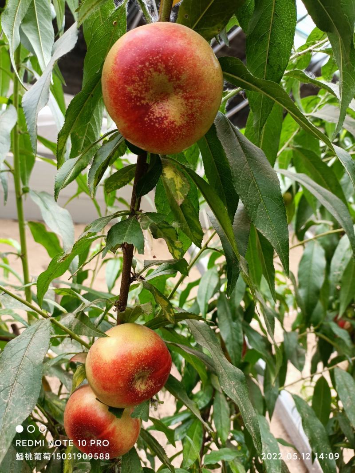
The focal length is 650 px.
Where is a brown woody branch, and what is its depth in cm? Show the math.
Location: (129, 246)
Opposite edges: (117, 324), (142, 154)
Apparent span = √((142 - 117)² + (324 - 154)²) = 172 px
Physical span ≈ 10.6 cm
Distance = focal length × physical span / apparent span = 650 × 10.6 / 172 = 40.1 cm
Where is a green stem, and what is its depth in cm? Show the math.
Location: (18, 184)
Opposite edges: (16, 49), (29, 318)
Apparent span = √((29 - 16)² + (318 - 49)²) = 269 px
Physical span ≈ 26.9 cm
Distance = focal length × physical span / apparent span = 650 × 26.9 / 269 = 65.0 cm
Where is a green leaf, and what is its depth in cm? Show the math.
Location: (255, 186)
Opposite edges: (220, 113), (287, 272)
Apparent span = √((287 - 220)² + (272 - 113)²) = 173 px
Physical span ≈ 10.4 cm
Distance = focal length × physical span / apparent span = 650 × 10.4 / 173 = 39.1 cm
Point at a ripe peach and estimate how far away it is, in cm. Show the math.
Location: (162, 87)
Opposite edges: (155, 22), (169, 153)
Apparent span = √((169 - 155)² + (153 - 22)²) = 132 px
Physical span ≈ 7.0 cm
Distance = focal length × physical span / apparent span = 650 × 7.0 / 132 = 34.5 cm
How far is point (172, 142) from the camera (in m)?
0.351
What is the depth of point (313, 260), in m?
0.860
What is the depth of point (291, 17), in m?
0.394
